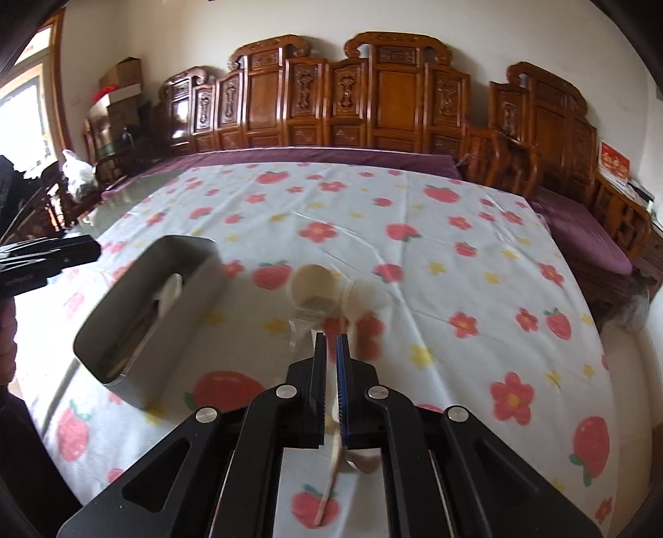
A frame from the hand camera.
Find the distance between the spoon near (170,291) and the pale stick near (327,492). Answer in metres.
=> roughly 0.271 metres
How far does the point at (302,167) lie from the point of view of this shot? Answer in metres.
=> Somewhere near 0.601 metres.
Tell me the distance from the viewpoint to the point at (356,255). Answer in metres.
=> About 0.336 metres from the camera.
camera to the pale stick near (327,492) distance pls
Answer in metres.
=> I'd say 0.140 metres.
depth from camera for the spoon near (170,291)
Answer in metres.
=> The depth is 0.267 metres.
